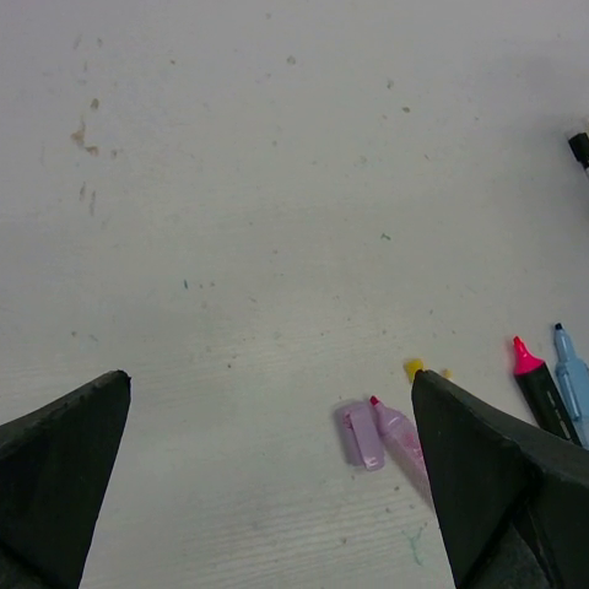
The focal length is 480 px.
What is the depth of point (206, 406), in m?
0.313
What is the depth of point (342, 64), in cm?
41.4
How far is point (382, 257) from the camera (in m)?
0.374
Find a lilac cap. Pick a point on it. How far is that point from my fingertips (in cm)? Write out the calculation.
Where the fingertips would meet: at (276, 377), depth ≈ 14.8 cm
Lilac cap: at (361, 435), depth ≈ 31.7 cm
Forward = object depth − fingertip depth = 31.7 − 14.8 = 16.9 cm
Right of the fingertips ≈ 4.7 cm
Down from the fingertips ≈ 6.6 cm
Total distance = √(forward² + right² + down²) = √(16.9² + 4.7² + 6.6²) = 18.7 cm
